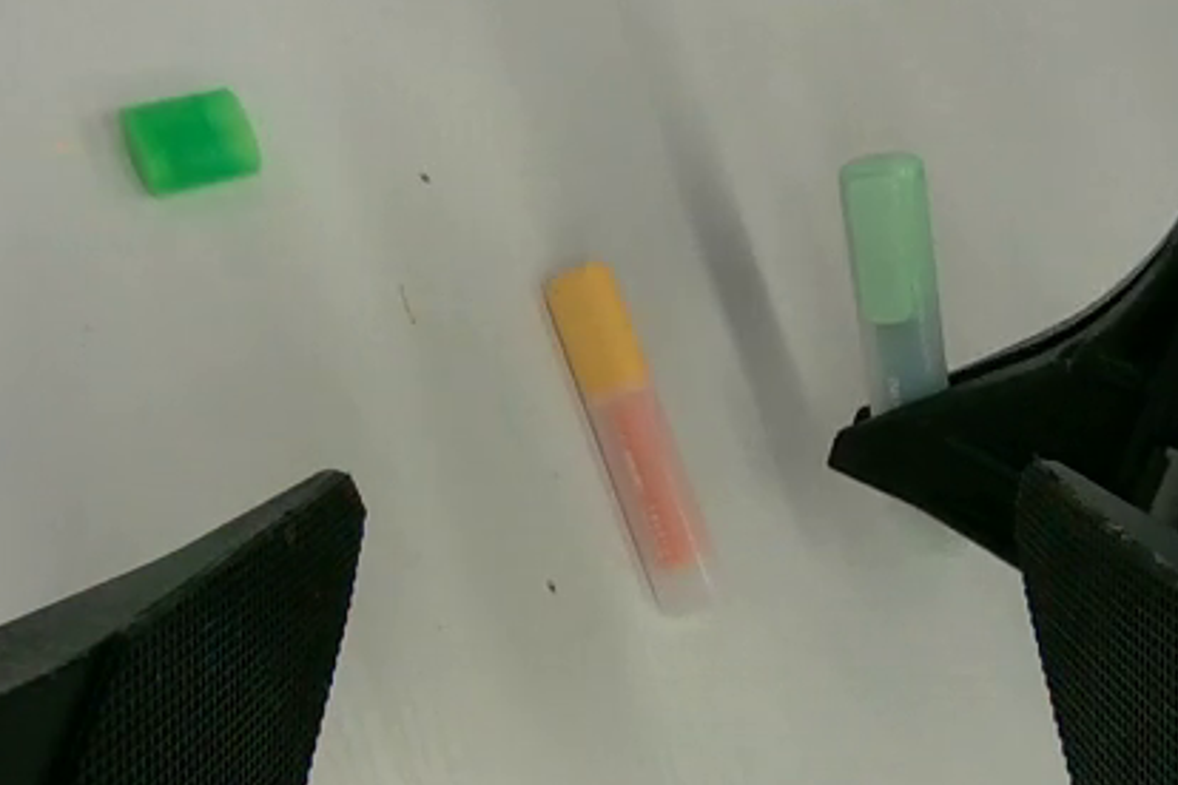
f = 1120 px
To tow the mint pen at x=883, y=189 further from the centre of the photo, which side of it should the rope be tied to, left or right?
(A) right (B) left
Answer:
(A)
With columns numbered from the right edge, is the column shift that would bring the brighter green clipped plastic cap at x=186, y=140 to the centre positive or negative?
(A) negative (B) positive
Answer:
(A)
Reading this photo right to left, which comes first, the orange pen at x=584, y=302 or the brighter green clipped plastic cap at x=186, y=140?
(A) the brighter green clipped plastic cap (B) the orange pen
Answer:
(B)
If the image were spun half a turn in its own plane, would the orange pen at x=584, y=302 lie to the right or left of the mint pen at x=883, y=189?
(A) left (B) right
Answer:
(B)
